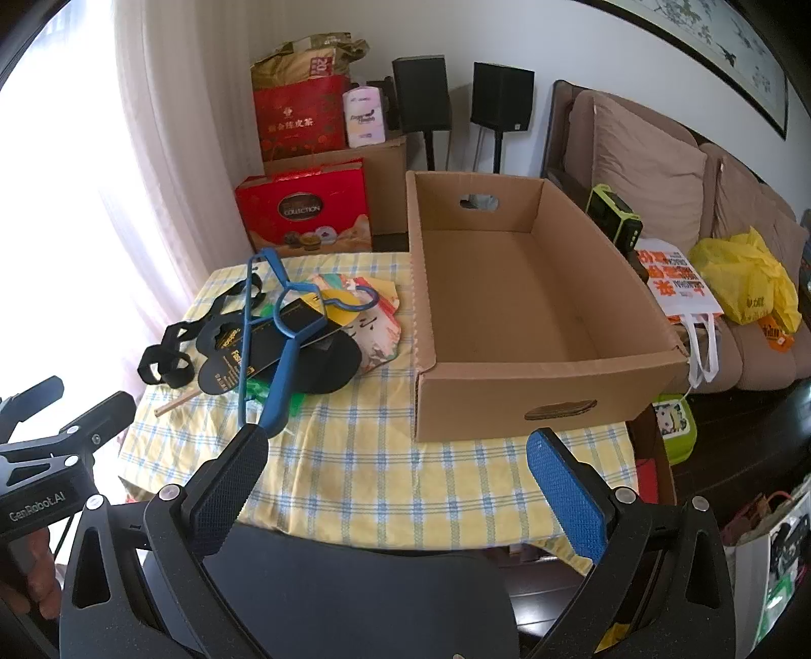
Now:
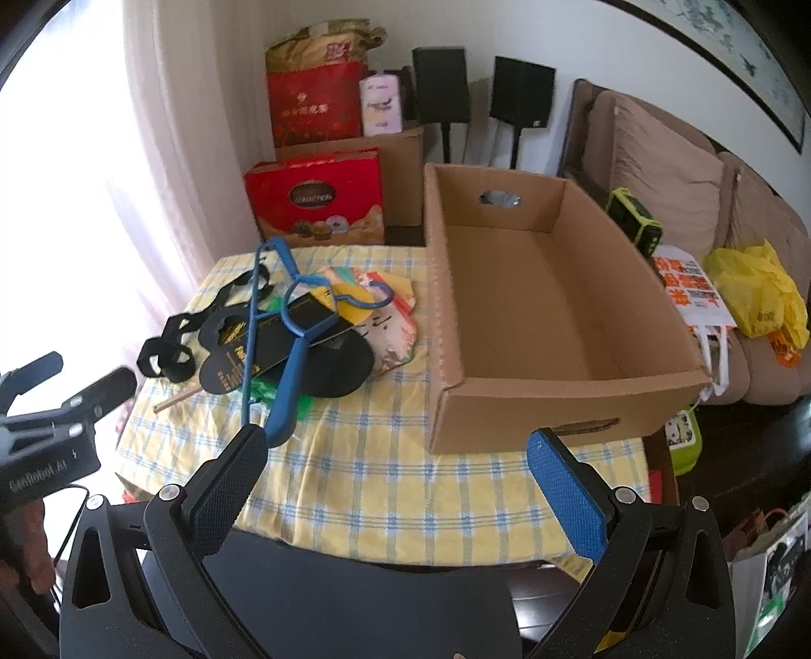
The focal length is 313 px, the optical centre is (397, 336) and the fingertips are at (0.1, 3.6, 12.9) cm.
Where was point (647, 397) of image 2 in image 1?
[622, 377]
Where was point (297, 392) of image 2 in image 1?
[290, 389]
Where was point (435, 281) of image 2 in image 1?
[412, 279]
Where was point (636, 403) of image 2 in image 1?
[612, 384]
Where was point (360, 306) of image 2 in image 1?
[347, 309]
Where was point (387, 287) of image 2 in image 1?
[373, 290]
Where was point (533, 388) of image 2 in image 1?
[503, 371]
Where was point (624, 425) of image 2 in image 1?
[603, 408]
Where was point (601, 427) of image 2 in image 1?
[580, 410]
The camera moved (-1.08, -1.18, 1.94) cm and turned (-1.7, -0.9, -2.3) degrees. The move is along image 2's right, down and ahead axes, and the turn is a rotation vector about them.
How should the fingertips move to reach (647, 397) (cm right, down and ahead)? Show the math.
Match in image 1: (622, 377)
Lens distortion: too large to triangulate
Depth by eye ≈ 16.6 cm
Right of the camera ≈ 17.7 cm
Down from the camera ≈ 4.3 cm
Offset = (right, down, depth) − fingertips = (17.7, 4.3, 16.6) − (0.1, 3.6, 12.9) = (17.6, 0.7, 3.7) cm
Between the fingers? no
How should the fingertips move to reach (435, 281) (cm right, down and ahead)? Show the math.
Match in image 1: (412, 279)
Lens distortion: too large to triangulate
Depth by eye ≈ 23.2 cm
Right of the camera = (x − centre x) × depth / focal length = (435 − 397) × 23.2 / 313 = 2.8 cm
Down from the camera = (y − centre y) × depth / focal length = (281 − 336) × 23.2 / 313 = -4.1 cm
Offset = (right, down, depth) − fingertips = (2.8, -4.1, 23.2) − (0.1, 3.6, 12.9) = (2.7, -7.7, 10.3) cm
Between the fingers? no
